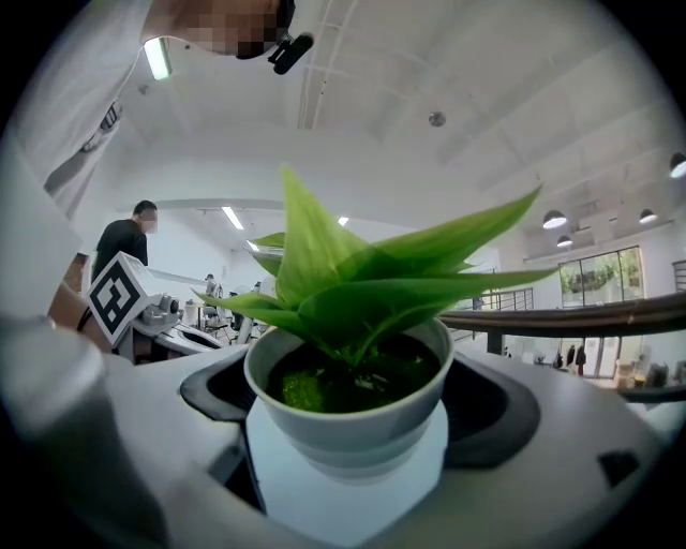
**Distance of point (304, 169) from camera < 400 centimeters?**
yes

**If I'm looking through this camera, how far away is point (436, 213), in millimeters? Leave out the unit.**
2612

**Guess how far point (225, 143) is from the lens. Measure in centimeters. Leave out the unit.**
149.0

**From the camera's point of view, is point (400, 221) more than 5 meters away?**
no

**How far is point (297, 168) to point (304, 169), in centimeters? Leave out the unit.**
9.7

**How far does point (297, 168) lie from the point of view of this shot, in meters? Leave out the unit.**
1.824

